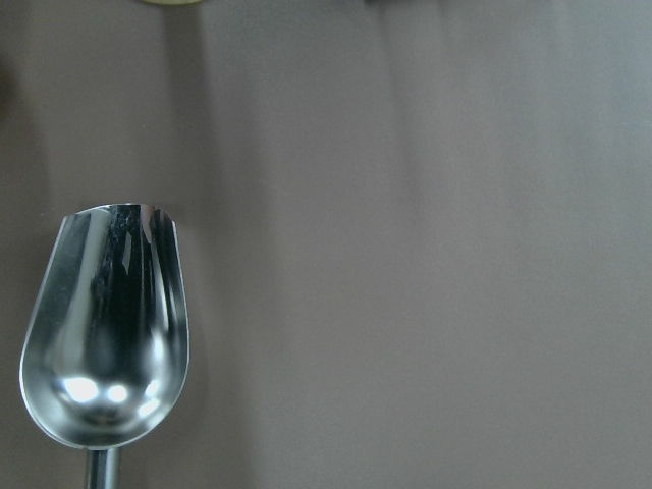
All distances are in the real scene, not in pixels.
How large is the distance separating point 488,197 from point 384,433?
0.175 m

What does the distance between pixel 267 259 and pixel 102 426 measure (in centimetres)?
13.6

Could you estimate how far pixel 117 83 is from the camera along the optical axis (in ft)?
1.034

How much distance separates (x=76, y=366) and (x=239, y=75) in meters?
0.206

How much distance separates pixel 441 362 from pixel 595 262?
127mm

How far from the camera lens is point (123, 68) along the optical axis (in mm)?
315

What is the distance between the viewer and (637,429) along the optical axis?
32.3 centimetres

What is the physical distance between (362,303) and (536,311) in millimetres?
120

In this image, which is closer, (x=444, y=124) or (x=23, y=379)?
(x=23, y=379)

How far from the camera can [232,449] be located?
0.315 m

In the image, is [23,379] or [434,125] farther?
[434,125]

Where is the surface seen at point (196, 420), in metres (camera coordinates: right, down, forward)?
(-0.088, 0.118, 0.314)

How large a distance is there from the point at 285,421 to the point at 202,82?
0.235 m

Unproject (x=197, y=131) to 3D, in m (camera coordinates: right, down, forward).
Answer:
(-0.087, -0.075, 0.316)

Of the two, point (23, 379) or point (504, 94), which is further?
point (504, 94)

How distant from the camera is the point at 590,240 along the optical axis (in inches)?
12.74

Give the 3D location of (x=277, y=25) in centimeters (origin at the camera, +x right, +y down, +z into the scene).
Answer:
(-3.4, -14.7, 31.9)

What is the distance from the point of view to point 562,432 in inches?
12.66

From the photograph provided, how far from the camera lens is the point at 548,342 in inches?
12.68

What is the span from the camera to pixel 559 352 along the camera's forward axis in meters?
0.322

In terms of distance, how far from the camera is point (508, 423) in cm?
32.1
